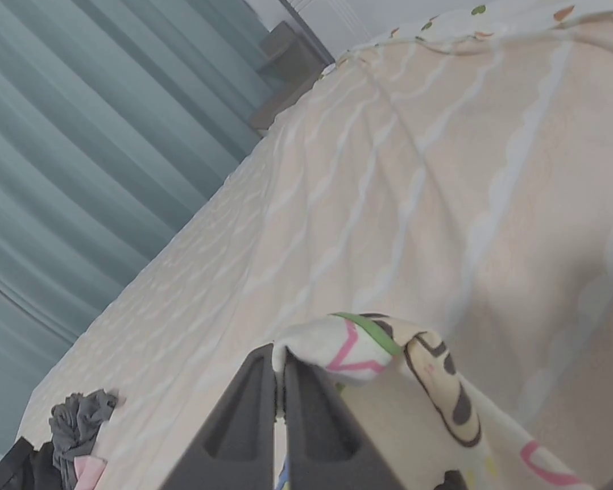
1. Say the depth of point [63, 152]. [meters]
0.905 m
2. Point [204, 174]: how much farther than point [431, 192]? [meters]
0.982 m
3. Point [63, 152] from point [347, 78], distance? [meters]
1.155 m
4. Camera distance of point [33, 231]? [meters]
0.960 m
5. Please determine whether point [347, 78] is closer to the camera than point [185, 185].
yes
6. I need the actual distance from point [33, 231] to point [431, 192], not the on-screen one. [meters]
1.477 m
